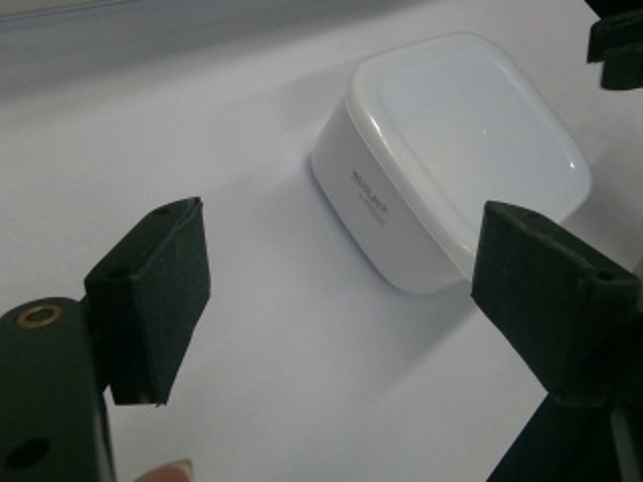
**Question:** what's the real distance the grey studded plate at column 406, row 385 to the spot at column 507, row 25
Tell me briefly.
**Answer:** The camera can't see the grey studded plate from here.

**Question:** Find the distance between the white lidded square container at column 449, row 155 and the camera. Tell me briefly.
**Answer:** Around 0.195 meters.

